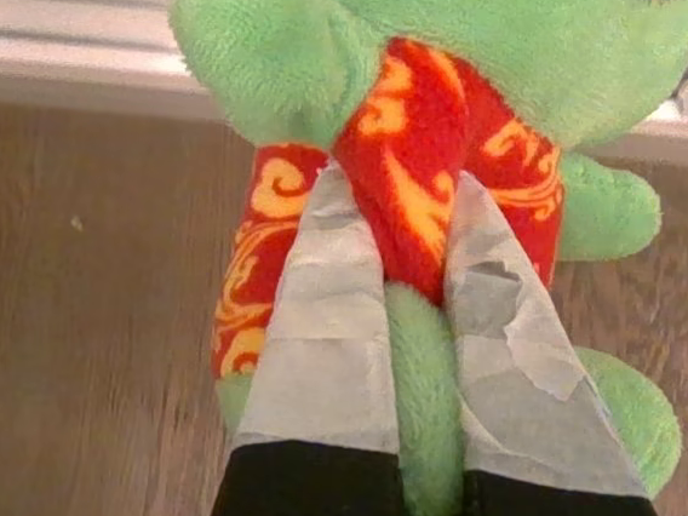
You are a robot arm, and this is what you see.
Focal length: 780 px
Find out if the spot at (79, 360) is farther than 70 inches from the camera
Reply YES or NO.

NO

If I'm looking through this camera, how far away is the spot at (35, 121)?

About 28.6 inches

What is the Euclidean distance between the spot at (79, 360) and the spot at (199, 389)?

About 4.2 inches

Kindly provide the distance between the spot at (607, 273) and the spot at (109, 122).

About 19.2 inches

